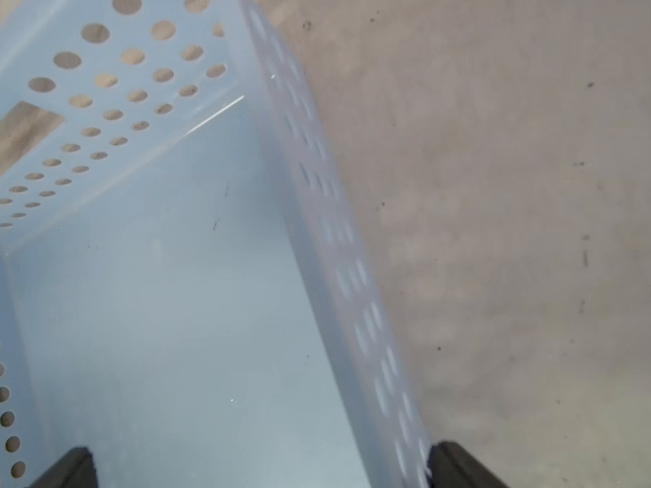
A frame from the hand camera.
Which has the larger depth value, the spot at (106, 406) or the spot at (344, 449)? -> spot at (106, 406)
If you measured from the camera, would the spot at (82, 188) or the spot at (406, 4) be closer? -> spot at (406, 4)
Camera distance of the spot at (381, 95)? Measure in mm. -> 150
How far away does the spot at (582, 288) sit from the point where this was shot? Measure in mm. -> 133
